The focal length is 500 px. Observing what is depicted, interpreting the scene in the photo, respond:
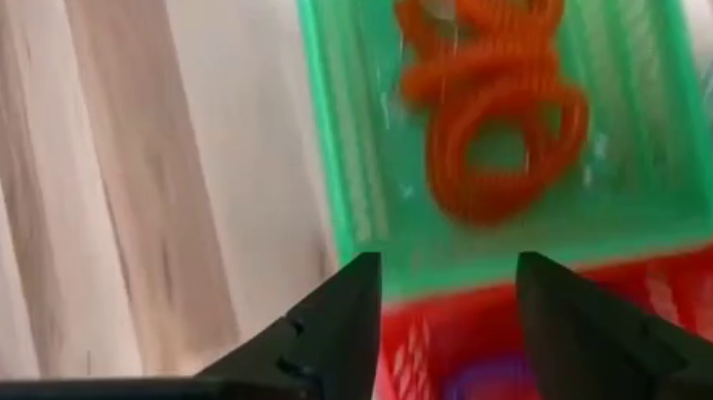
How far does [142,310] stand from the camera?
225 mm

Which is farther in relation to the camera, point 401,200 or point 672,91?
point 401,200

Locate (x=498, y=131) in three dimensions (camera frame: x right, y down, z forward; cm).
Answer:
(5.6, -2.7, 19.1)

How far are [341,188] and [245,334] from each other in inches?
4.11

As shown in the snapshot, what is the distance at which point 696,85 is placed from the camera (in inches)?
5.41

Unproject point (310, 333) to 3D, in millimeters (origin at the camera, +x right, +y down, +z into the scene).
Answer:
(-6, 18, 70)

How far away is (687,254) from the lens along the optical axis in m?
0.150

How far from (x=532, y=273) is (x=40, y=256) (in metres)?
0.220

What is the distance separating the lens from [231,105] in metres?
0.221

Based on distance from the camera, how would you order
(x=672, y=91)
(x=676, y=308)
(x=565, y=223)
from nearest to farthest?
(x=672, y=91)
(x=676, y=308)
(x=565, y=223)

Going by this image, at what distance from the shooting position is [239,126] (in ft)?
0.724

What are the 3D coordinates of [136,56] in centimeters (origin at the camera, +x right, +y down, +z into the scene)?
(-9.6, -6.4, 22.8)

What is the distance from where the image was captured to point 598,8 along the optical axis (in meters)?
0.171

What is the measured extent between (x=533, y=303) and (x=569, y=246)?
7.5cm

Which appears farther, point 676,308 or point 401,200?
point 401,200

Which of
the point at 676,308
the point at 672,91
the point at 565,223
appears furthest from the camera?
the point at 565,223

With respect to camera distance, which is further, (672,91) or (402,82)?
(402,82)

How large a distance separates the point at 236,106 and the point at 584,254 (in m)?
0.153

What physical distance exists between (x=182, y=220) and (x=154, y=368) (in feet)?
0.212

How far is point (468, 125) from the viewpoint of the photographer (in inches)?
7.18

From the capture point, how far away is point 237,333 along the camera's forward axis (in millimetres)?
224

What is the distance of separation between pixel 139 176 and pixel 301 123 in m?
0.074

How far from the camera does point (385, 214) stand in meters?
0.209
